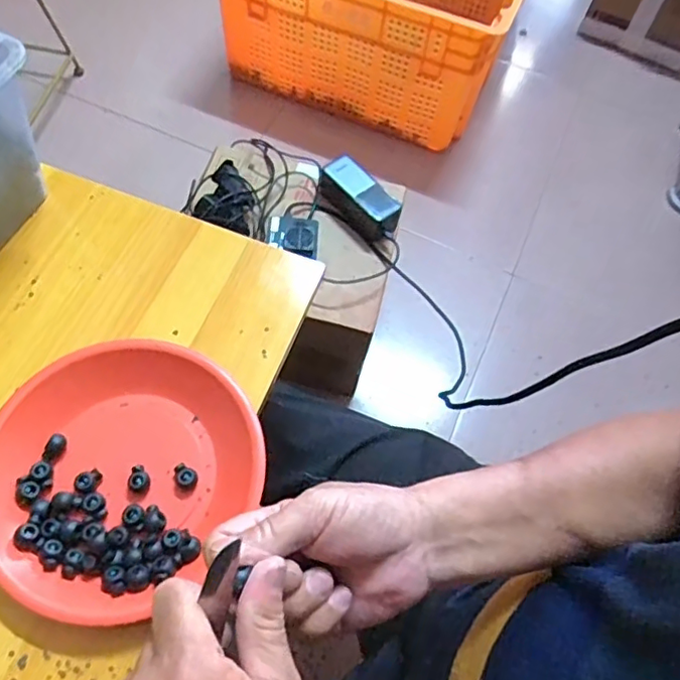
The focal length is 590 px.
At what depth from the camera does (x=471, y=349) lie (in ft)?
3.521

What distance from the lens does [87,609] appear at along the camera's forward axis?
0.370m

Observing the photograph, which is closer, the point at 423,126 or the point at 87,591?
the point at 87,591

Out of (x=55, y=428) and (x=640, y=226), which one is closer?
(x=55, y=428)

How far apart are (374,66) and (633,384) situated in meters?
0.771

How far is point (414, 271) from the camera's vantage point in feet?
3.587

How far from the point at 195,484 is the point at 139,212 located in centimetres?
25.7

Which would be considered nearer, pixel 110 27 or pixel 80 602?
pixel 80 602

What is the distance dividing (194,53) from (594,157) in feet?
3.261

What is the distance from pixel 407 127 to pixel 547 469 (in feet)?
3.331

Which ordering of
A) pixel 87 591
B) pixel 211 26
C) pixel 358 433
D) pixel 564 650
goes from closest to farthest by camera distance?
1. pixel 564 650
2. pixel 87 591
3. pixel 358 433
4. pixel 211 26

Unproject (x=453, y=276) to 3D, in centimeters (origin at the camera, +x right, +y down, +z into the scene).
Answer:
(21.7, -12.2, 113.8)

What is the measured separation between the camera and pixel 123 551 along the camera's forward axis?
393mm

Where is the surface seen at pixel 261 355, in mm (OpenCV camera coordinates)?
(-65, 12, 483)

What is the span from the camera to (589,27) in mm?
1474

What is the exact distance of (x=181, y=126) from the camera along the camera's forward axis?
1.227 meters

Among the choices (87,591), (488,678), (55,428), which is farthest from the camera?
(55,428)

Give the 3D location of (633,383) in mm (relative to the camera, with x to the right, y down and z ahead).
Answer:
(536, 79, 1098)

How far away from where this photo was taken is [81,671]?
0.373 m

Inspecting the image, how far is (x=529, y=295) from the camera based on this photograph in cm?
116.9

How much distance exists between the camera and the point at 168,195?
1.311m

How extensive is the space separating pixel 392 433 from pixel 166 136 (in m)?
0.922

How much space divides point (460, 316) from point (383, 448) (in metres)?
0.545
